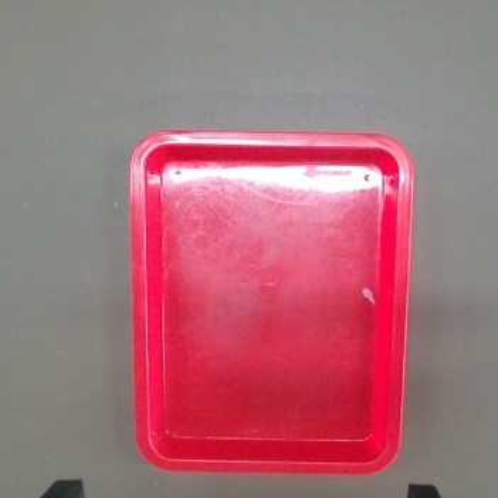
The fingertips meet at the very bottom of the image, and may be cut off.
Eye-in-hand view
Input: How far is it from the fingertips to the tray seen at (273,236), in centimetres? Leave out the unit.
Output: 40.0
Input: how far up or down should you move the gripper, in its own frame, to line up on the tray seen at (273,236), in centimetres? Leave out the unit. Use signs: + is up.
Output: 7.4
